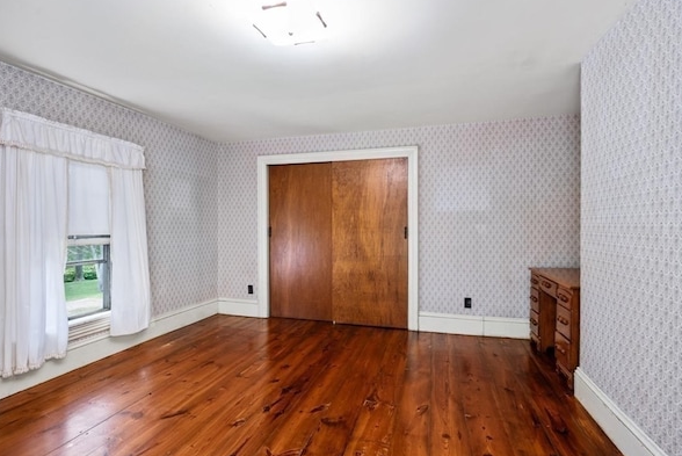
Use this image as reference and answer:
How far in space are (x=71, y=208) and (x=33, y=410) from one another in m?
1.50

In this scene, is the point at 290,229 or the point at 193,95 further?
the point at 290,229

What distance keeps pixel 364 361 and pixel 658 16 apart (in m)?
2.87

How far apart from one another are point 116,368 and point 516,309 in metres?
3.85

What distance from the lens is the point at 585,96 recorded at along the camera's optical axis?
226 centimetres

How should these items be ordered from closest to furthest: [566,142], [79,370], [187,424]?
[187,424], [79,370], [566,142]

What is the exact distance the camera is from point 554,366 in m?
2.84

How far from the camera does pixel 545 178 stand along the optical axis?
3.48 m

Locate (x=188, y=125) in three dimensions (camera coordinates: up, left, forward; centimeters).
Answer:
(116, 173, 386)

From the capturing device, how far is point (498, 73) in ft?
8.13

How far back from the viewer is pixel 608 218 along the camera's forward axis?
1.90 metres

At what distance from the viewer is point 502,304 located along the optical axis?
3.59m

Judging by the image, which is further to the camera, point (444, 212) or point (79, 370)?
point (444, 212)

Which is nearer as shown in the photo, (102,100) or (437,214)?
(102,100)

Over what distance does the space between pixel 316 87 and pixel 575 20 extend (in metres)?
1.75

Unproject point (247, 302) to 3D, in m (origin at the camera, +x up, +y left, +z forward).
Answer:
(-0.99, 1.24, 4.50)

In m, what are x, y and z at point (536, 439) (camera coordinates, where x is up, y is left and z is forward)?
(-1.19, -1.10, 1.87)

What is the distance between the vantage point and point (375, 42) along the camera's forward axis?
6.76 feet

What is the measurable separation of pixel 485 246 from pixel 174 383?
320 centimetres

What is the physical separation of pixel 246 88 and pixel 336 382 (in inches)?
96.4

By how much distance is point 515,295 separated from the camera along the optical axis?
11.7ft

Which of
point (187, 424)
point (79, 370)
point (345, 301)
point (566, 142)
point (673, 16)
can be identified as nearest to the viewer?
point (673, 16)

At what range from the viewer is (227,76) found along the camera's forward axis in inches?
100
